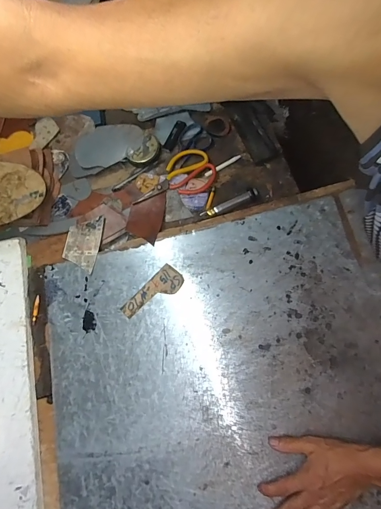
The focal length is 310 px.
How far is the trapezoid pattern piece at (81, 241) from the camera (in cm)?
63.6
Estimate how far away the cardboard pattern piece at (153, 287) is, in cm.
58.8
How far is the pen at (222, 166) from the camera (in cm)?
66.8
